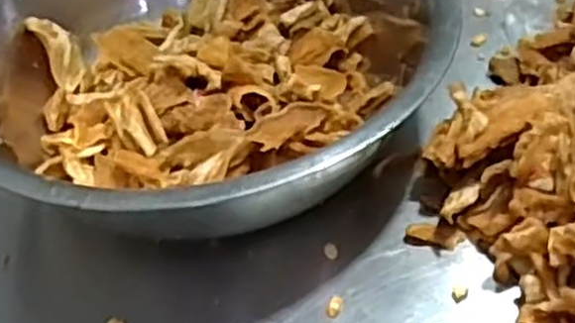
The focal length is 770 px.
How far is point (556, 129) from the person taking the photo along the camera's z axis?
44.7 centimetres

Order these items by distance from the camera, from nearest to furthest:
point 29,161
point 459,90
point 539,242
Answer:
1. point 539,242
2. point 459,90
3. point 29,161

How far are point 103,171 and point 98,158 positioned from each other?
0.033ft

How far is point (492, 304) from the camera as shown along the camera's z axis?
1.478 ft

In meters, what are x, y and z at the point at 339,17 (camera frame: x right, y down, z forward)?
(0.040, -0.112, 0.594)

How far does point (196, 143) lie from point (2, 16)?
0.588ft

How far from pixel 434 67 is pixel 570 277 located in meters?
0.144

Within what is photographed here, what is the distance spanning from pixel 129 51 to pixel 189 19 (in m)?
0.057

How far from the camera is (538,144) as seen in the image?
0.450 meters

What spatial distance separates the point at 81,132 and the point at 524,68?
0.325m

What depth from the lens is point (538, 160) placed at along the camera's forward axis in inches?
17.82

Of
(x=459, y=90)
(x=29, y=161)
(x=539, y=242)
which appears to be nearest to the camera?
(x=539, y=242)

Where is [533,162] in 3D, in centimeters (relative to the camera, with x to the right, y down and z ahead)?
(14.8, 0.1, 45.3)

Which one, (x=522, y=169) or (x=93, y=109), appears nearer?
(x=522, y=169)

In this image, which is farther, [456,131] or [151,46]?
[151,46]

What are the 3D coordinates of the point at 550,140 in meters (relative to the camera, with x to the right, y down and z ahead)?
(0.156, -0.012, 0.448)

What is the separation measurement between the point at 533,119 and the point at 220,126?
198 mm

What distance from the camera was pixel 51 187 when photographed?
412mm

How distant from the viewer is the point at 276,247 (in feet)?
1.696

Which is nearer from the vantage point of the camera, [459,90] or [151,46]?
[459,90]

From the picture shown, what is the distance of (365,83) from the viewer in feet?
1.916

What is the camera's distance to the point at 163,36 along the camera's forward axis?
60.6 centimetres

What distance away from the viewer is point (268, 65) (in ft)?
1.824
